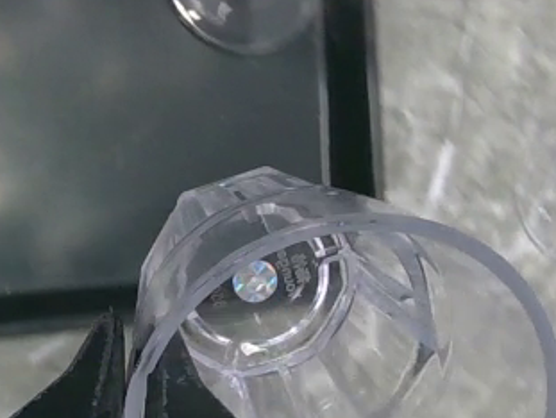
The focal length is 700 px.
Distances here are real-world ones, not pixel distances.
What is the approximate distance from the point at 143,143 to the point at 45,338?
0.305ft

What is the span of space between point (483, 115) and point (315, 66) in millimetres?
98

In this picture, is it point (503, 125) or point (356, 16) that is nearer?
point (356, 16)

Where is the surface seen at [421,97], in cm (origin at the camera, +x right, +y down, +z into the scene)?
(6.9, -5.4, 36.1)

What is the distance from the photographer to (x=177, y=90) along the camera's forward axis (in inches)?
12.07

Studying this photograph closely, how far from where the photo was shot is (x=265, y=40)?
32.3 centimetres

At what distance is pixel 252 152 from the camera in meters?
0.321

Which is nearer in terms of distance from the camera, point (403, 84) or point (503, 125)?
point (403, 84)

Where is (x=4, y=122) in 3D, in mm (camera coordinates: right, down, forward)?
(-111, -36, 275)

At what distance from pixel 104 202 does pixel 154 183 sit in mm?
24

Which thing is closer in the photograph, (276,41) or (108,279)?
(108,279)

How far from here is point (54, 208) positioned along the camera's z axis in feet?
0.927

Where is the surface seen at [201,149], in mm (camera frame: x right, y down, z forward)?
(-34, -26, 310)

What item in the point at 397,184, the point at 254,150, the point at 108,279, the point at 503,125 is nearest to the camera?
the point at 108,279

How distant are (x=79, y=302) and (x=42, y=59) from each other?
0.102 m

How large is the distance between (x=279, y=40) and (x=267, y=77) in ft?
0.059

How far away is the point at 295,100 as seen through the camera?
330 mm

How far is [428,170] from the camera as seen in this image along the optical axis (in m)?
0.362

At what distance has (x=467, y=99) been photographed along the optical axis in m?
0.372

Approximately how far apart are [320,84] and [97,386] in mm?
255

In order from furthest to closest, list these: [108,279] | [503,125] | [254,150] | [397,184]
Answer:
[503,125]
[397,184]
[254,150]
[108,279]

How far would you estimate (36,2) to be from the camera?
282 mm

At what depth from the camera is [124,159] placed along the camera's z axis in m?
0.296
